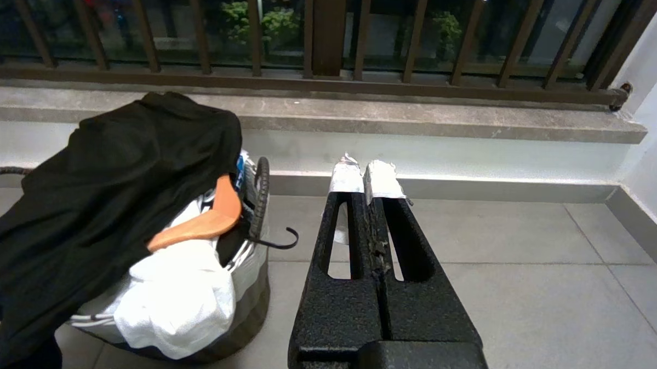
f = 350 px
point-to-point distance the white cloth at (171, 298)–the spot at pixel (490, 32)	86.3 cm.
point-to-point distance the spot at pixel (161, 244)–the spot at pixel (633, 94)	107.3 cm.
point-to-point distance the spot at pixel (461, 248)–the spot at pixel (513, 334)	22.2 cm.
